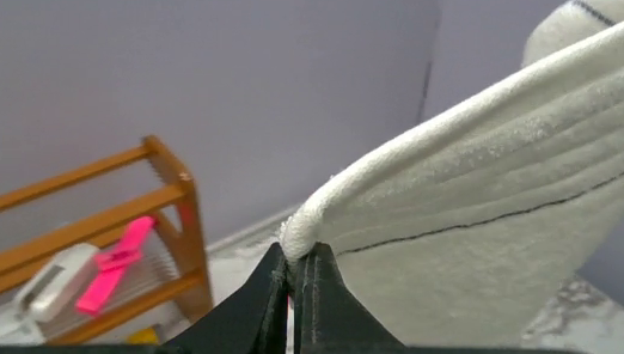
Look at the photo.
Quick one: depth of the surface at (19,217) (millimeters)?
626 millimeters
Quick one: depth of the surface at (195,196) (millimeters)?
526 millimeters
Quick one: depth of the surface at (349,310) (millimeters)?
93 millimeters
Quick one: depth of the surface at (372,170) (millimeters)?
138 millimeters
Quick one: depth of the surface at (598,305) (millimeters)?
781 millimeters
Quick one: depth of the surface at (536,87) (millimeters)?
150 millimeters
